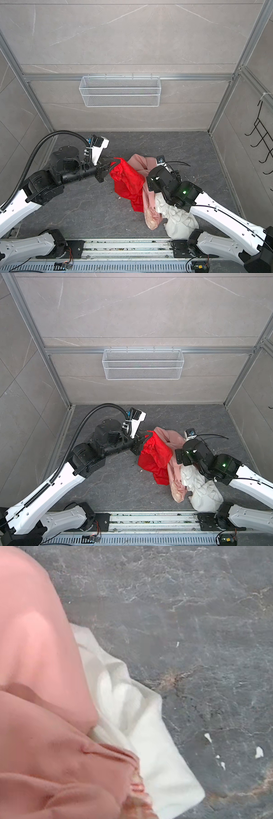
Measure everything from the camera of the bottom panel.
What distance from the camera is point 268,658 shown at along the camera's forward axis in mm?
429

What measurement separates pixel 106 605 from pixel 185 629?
82mm

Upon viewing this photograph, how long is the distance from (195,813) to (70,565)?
243mm

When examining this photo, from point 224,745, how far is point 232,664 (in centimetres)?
7.8

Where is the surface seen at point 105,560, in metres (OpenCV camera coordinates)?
(-0.035, -0.121, 0.395)

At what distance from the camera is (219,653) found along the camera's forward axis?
40.8 cm

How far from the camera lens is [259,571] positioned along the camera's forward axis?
1.530 feet

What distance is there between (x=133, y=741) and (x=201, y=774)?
109 millimetres

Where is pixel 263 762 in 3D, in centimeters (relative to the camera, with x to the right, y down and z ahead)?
(10.3, 6.4, 38.7)

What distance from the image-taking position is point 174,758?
0.970ft

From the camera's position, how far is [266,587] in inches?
18.18

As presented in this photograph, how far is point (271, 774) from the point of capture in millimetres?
386

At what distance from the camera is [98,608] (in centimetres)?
37.3

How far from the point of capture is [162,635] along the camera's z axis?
1.281 feet

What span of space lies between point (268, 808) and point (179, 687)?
0.116 meters

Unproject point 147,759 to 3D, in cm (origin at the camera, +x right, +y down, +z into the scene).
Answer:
(0.4, 4.9, 27.8)

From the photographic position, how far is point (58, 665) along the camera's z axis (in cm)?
19.5
